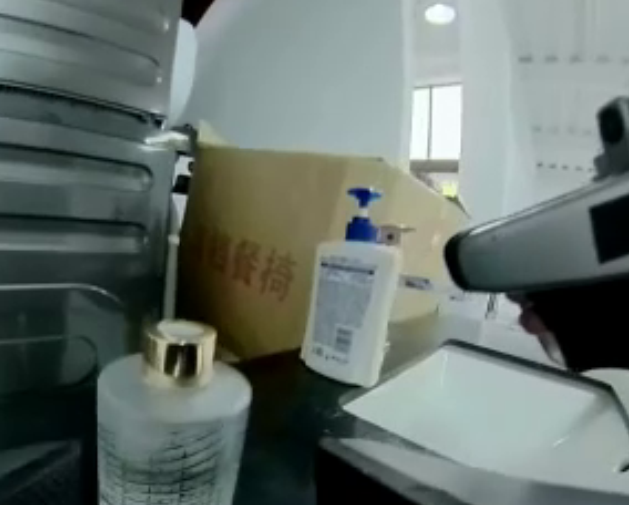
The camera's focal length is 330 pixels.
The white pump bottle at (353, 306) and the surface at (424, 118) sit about 758.6 cm from each other.
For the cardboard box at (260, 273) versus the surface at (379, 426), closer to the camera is the surface at (379, 426).
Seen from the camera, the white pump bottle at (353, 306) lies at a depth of 34.2 cm.
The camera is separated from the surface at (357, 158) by 57.1 cm.
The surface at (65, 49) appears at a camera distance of 33.5 cm.
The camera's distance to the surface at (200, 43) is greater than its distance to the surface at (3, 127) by 139.8 cm.
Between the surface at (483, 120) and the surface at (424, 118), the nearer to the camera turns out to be the surface at (483, 120).
